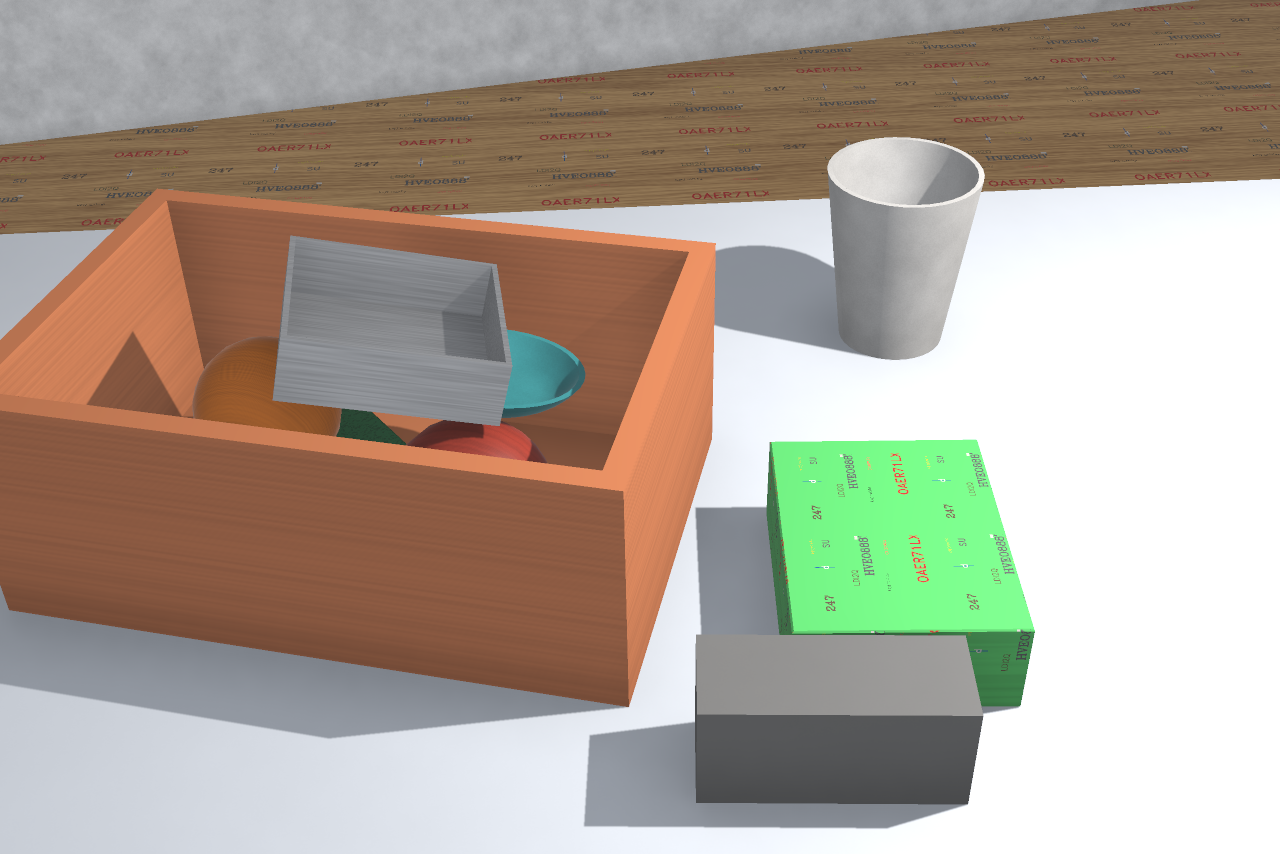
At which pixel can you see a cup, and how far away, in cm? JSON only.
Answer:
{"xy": [899, 242], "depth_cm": 81.7}

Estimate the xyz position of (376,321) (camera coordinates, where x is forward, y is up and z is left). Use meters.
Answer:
(0.726, 0.051, 0.127)

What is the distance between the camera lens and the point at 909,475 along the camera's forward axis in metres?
0.711

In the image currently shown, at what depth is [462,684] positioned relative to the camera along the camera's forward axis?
0.669 meters

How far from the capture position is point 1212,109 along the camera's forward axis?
3.206m

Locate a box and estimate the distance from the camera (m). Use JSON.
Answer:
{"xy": [898, 550], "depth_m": 0.667}

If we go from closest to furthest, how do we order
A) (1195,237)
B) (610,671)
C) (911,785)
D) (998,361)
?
(911,785)
(610,671)
(998,361)
(1195,237)

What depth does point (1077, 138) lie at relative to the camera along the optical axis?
10.173 ft

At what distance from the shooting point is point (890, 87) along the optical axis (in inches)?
130.69

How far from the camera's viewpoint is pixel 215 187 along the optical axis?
2974 mm

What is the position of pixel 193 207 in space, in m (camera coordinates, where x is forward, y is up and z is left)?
(0.786, 0.114, 0.233)

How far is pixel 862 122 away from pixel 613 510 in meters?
2.713

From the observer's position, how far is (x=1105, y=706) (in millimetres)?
653

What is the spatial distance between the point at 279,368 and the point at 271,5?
2.694 m

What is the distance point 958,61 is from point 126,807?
10.256ft

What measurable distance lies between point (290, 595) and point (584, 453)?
194 mm

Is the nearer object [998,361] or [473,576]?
[473,576]

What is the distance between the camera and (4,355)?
0.669 meters
